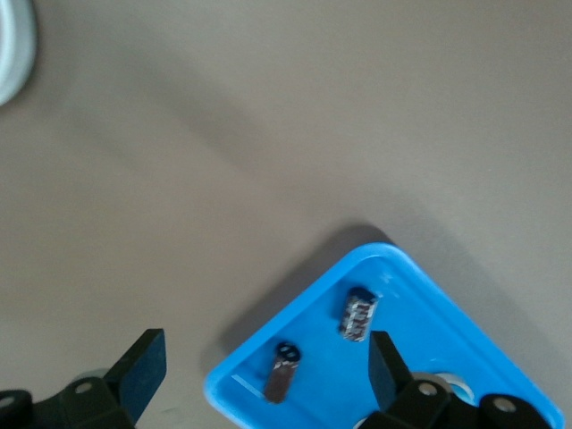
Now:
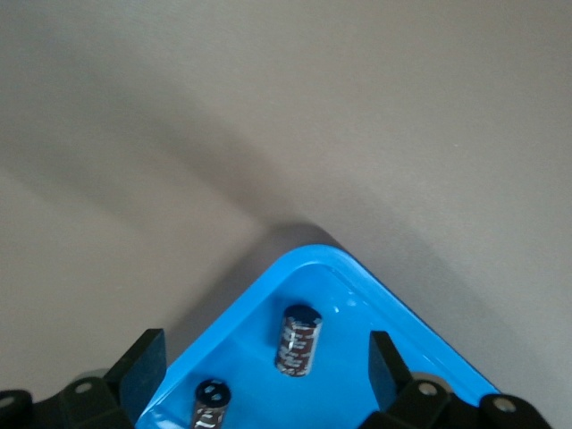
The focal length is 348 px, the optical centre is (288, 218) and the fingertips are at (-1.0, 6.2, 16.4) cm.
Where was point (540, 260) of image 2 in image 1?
[553, 261]
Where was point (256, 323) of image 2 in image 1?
[325, 302]
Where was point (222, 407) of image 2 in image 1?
[295, 362]
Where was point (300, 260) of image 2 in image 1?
[364, 254]
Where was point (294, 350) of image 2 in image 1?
[355, 321]
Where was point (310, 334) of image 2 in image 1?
[368, 309]
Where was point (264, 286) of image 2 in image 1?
[334, 274]
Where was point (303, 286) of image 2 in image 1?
[365, 273]
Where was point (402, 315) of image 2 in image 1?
[441, 300]
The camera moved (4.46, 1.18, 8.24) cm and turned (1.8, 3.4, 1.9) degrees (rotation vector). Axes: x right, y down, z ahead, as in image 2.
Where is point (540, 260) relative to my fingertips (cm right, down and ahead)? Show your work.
Same point in image 1: (553, 261)
Lens distortion: small, but there's too little parallax to triangulate reliably
Depth ≈ 27.3 cm
Right of the camera ≈ 20.0 cm
Down from the camera ≈ 3.4 cm
From the fingertips = (right, down, depth) - fingertips = (20.0, 3.4, 27.3) - (-1.0, 6.2, 16.4) = (21.0, -2.8, 10.9) cm
Between the fingers? no
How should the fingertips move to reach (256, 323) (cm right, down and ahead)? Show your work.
Same point in image 1: (325, 302)
Lens distortion: small
With the camera's turn undone = (325, 302) rotated by (-1.8, -3.4, -1.9) degrees = (307, 312)
Shift in x = 307 - 256 = 51 px
Pixels from centre = 307 - 288 = 19 px
Depth = (focal length * move right - pixels from centre * move ahead) / shift = (348 * 4.46 - 19 * 8.24) / 51 = (1552.08 - 156.56) / 51 = 1395.52 / 51 = 27.4 cm
Right of the camera = (x - centre x) * depth / focal length = (256 - 288) * 27.4 / 348 = -2.5 cm
Down from the camera = (y - centre y) * depth / focal length = (323 - 218) * 27.4 / 348 = 8.3 cm
From the fingertips = (right, down, depth) - fingertips = (-2.5, 8.3, 27.4) - (-1.0, 6.2, 16.4) = (-1.5, 2.1, 11.0) cm
Between the fingers? no
